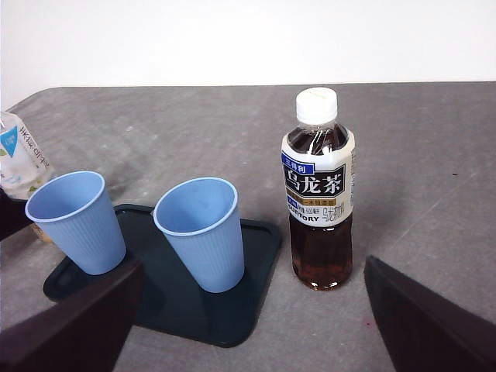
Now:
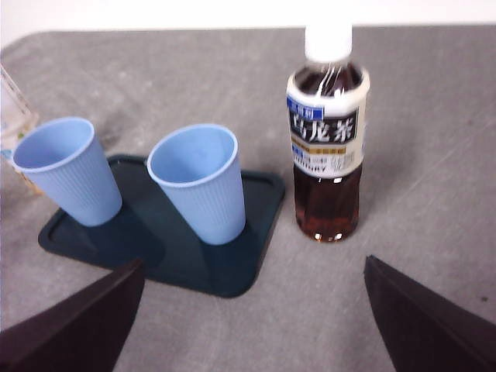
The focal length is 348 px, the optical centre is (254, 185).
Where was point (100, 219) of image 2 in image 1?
[104, 268]
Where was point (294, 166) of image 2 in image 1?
[290, 215]
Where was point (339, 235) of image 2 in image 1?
[334, 284]
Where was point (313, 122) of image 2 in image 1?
[305, 176]
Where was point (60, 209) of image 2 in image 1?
[66, 258]
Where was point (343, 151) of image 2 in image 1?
[334, 202]
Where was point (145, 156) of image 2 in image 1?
[151, 207]
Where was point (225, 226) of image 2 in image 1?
[224, 274]
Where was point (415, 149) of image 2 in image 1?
[405, 199]
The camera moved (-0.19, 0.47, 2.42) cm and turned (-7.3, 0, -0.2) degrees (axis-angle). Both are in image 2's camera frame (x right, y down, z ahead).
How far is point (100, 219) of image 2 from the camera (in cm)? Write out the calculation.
In image 1: (104, 268)
Lens distortion: small
Corrected for the turn = (104, 268) rotated by (7.3, 0, 0.2) degrees = (107, 222)
Disparity in x = 107 - 100 = 7 px, too small to triangulate
Depth ≈ 41.2 cm
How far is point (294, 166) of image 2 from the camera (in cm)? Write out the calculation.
In image 1: (290, 215)
Lens distortion: small
Corrected for the turn = (290, 215) rotated by (7.3, 0, 0.2) degrees = (290, 171)
Disparity in y = 171 - 166 = 5 px, too small to triangulate
Depth ≈ 30.7 cm
